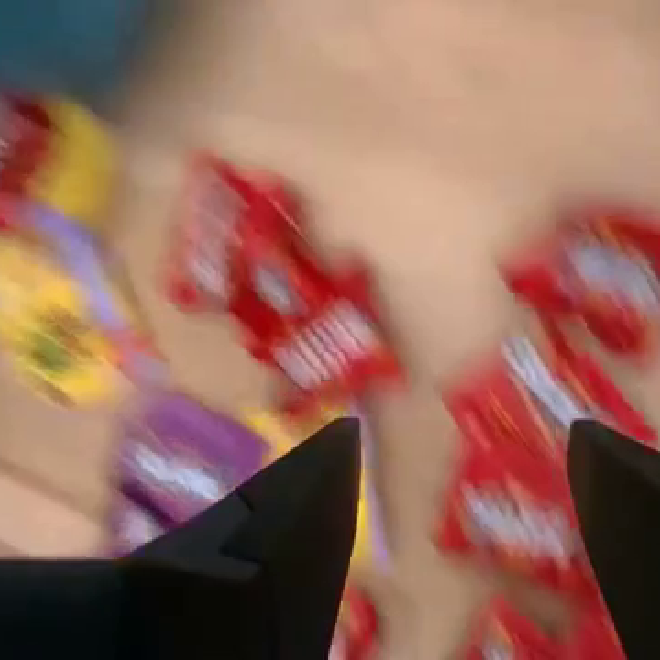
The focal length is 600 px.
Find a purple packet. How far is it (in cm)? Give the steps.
Pixel: (191, 451)
Endpoints: (153, 507), (214, 413)
Size in pixels = sqrt((214 - 153)^2 + (507 - 413)^2) = 112 px
Actual size: about 5.9 cm
Depth = focal length * actual size / size in pixels = 600 * 5.9 / 112 = 31.6 cm
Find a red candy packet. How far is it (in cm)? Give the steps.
Pixel: (508, 516)
Endpoints: (510, 571), (548, 464)
Size in pixels = sqrt((548 - 510)^2 + (571 - 464)^2) = 114 px
Actual size: about 5.5 cm
Depth = focal length * actual size / size in pixels = 600 * 5.5 / 114 = 28.9 cm
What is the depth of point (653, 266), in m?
0.273
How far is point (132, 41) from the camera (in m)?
0.321
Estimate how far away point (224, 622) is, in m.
0.046
